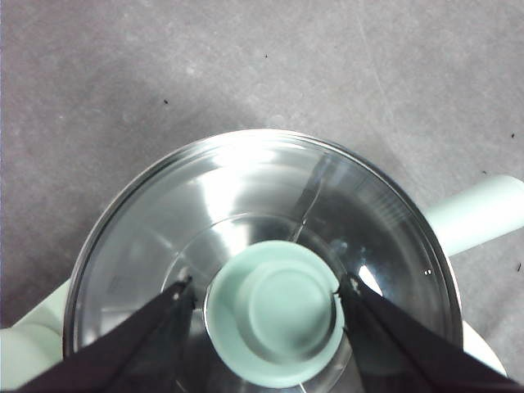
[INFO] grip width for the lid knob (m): 0.05
